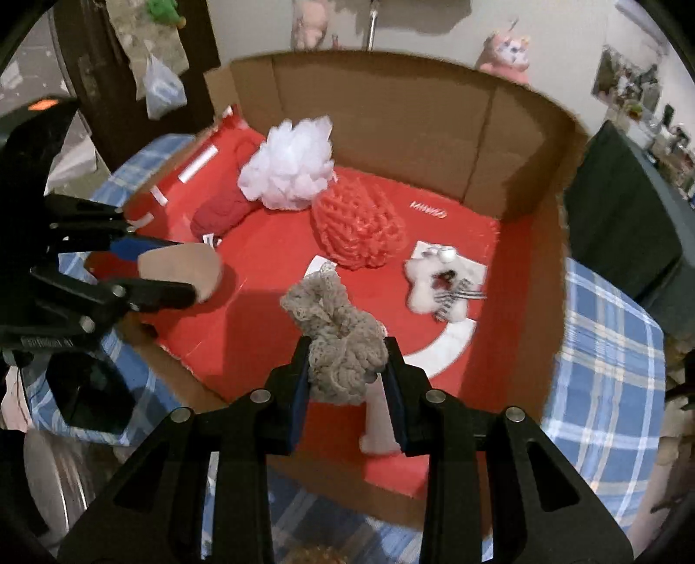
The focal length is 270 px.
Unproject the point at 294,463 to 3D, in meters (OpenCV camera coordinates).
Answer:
(-0.028, 0.102, 0.119)

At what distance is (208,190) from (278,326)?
17.7 centimetres

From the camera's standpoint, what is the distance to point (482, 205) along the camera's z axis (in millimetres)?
230

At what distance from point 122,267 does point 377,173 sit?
0.27 meters

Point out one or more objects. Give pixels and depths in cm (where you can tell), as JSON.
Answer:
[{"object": "white mesh pouf", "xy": [289, 167]}, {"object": "red floor", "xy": [269, 313], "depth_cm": 19.6}, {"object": "grey lace scrunchie", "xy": [339, 339]}, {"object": "blue plaid cloth", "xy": [608, 347]}, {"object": "red net sponge", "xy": [359, 224]}, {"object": "small white plush", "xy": [437, 284], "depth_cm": 19.1}]

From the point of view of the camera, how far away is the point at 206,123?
1192mm

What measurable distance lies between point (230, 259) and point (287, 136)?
0.398 ft

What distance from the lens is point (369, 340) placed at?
11.2 cm

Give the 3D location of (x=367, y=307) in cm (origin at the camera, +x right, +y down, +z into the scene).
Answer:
(1.7, 2.3, 19.6)

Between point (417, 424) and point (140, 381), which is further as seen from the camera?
point (140, 381)

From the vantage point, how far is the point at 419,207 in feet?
0.81

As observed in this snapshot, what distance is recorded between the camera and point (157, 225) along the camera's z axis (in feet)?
0.75

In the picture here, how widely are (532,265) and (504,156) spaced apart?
0.09m

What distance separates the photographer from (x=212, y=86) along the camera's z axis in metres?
0.22

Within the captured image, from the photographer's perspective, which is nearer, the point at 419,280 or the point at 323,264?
the point at 419,280

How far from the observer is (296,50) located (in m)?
0.18

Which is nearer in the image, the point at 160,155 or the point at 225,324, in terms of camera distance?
the point at 225,324

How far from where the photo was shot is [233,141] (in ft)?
0.90
